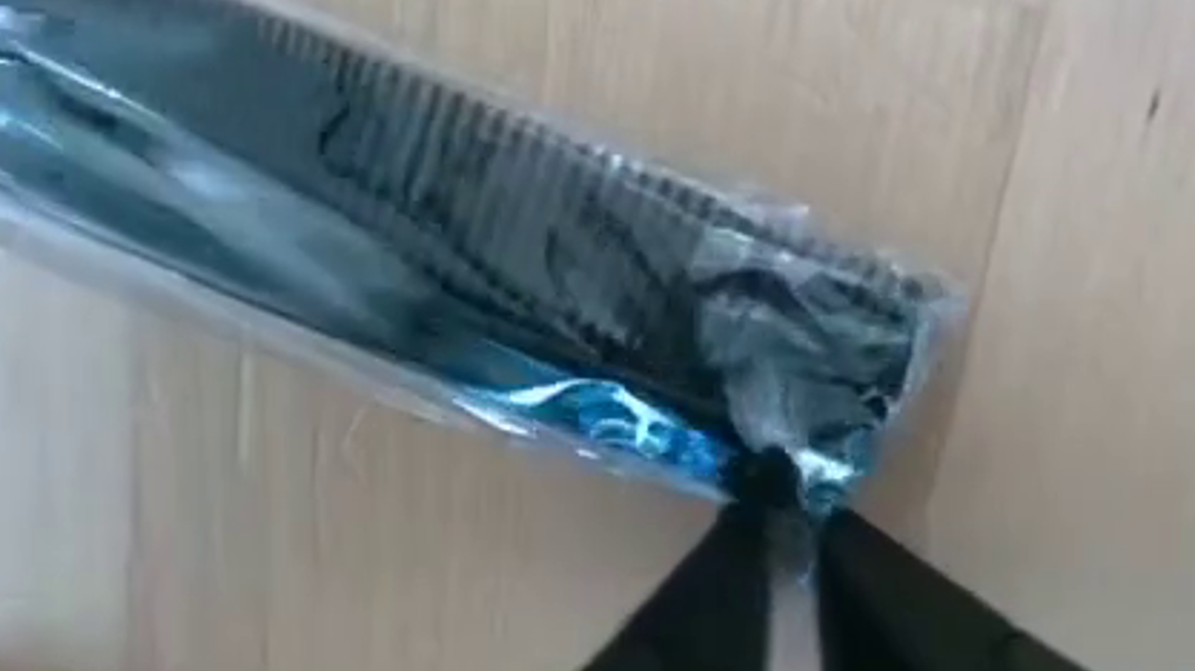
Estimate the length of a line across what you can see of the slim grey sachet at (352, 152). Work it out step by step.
Real size: about 3.0 cm
Edges: (284, 317), (391, 61)
Apparent size = sqrt((391 - 284)^2 + (317 - 61)^2) = 277 px
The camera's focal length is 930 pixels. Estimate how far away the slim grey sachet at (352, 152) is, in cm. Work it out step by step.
Distance from the camera = focal length * real size / apparent size = 930 * 3.0 / 277 = 10.1 cm
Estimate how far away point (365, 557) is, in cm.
11.1
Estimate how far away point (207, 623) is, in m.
0.114
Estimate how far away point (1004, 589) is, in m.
0.110
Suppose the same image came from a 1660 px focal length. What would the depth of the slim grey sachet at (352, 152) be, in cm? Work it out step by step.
Distance from the camera = focal length * real size / apparent size = 1660 * 3.0 / 277 = 18.0 cm
